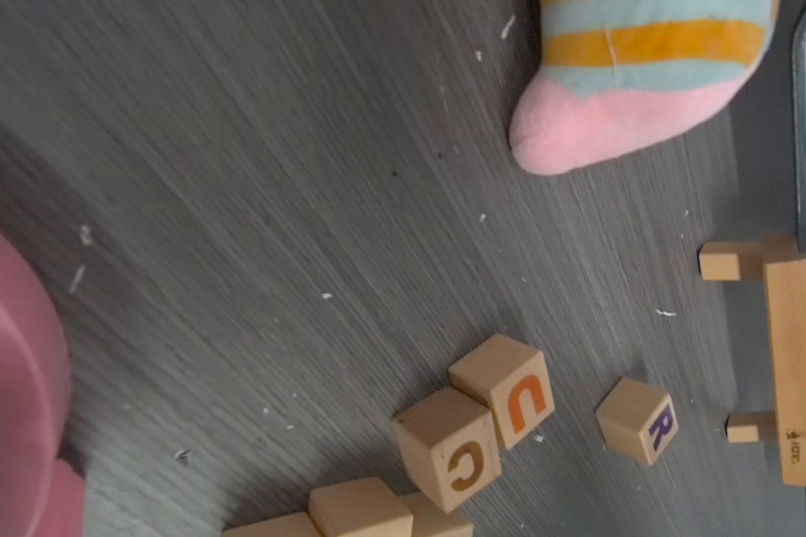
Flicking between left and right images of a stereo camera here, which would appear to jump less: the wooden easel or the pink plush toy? the wooden easel
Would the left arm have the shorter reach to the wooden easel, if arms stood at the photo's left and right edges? no
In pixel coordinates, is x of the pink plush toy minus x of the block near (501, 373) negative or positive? positive
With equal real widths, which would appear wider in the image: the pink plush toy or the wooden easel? the pink plush toy
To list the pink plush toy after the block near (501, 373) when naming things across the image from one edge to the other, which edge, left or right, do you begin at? left
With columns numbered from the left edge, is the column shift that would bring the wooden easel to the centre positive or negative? negative
